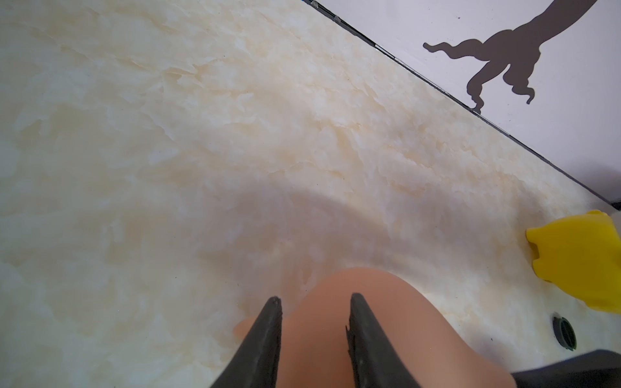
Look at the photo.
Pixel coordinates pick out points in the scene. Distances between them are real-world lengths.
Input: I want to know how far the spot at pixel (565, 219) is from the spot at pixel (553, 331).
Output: My estimate is 0.149 m.
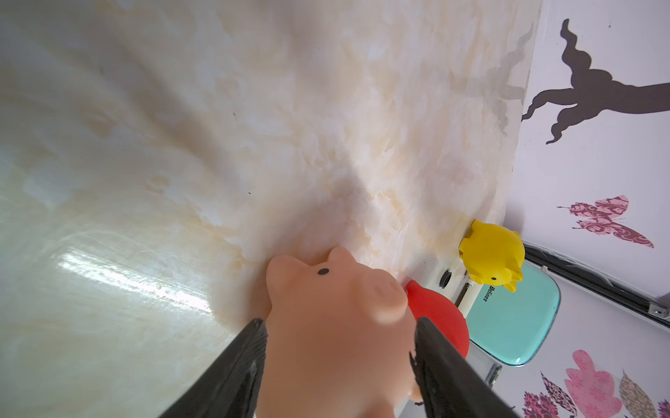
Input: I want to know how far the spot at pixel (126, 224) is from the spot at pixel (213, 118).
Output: My estimate is 0.057 m.
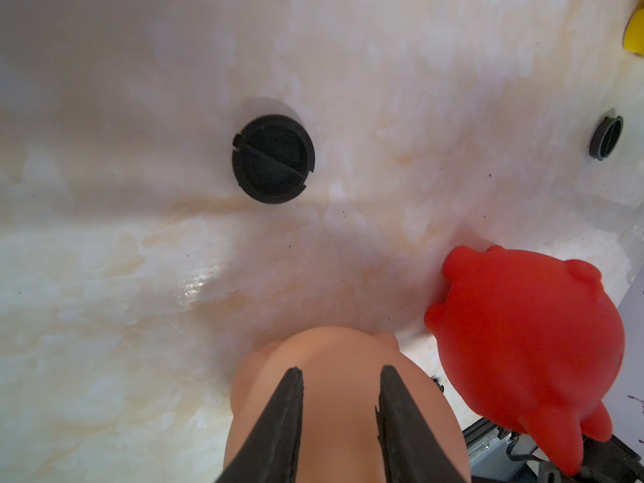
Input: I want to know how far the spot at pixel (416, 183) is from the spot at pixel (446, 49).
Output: My estimate is 0.067 m.
